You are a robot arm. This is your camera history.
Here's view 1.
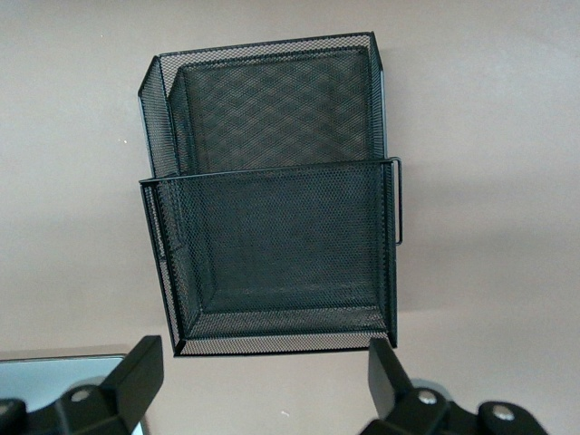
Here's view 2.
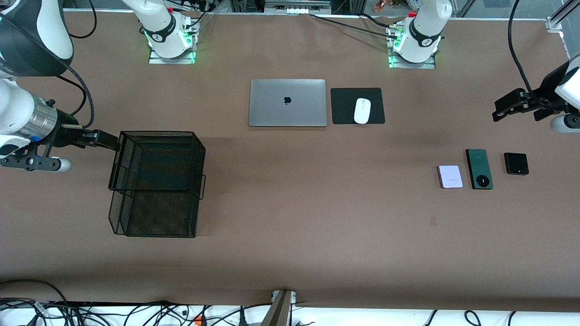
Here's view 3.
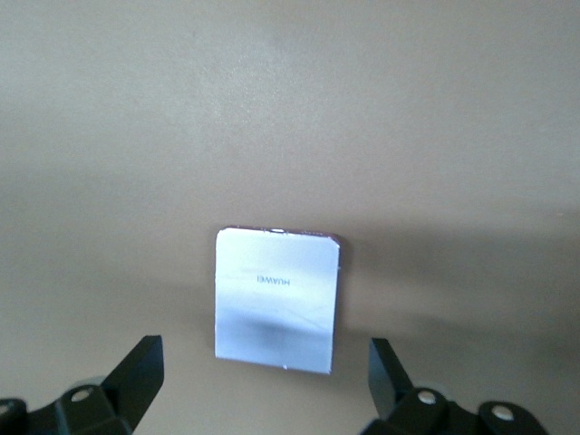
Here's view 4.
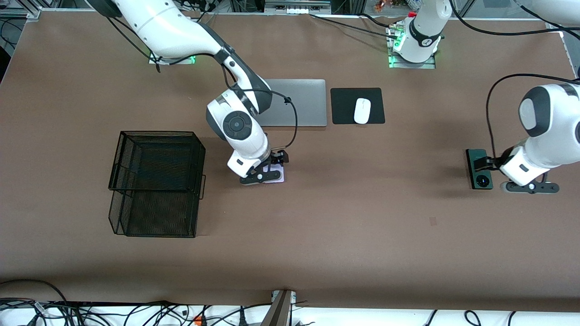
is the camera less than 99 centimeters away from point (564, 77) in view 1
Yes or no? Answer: Yes
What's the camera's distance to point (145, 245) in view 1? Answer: Approx. 52.2 centimeters
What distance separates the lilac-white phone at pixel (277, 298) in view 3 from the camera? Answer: Approx. 20.8 centimeters
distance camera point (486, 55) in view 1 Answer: Approx. 43.6 centimeters
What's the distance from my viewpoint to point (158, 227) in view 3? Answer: Approx. 22.8 centimeters
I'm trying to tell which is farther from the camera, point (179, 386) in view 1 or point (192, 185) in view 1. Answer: Point (179, 386) in view 1
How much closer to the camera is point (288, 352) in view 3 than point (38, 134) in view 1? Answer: 28.2 centimeters
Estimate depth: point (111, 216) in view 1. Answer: Approx. 51.5 centimeters
